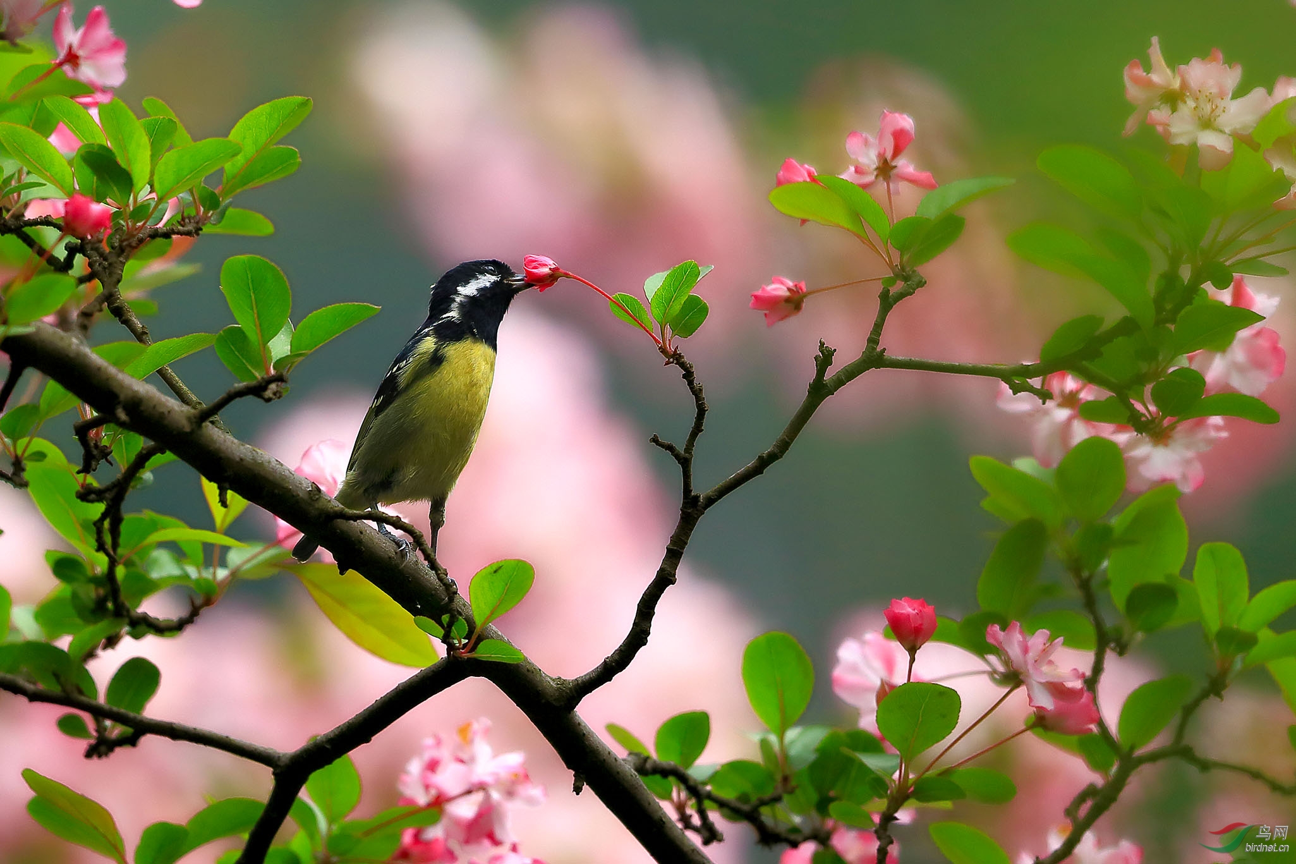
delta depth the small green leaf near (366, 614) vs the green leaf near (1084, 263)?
Approximately 5.3 cm.

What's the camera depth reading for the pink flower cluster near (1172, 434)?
Approximately 37.5 cm.

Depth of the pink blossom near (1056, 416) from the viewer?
Approximately 40.4 cm.

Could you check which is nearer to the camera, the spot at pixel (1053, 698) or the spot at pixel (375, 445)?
The spot at pixel (1053, 698).

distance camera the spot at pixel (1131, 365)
Approximately 36.3 cm.

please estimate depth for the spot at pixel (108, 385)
Approximately 31.9 cm.

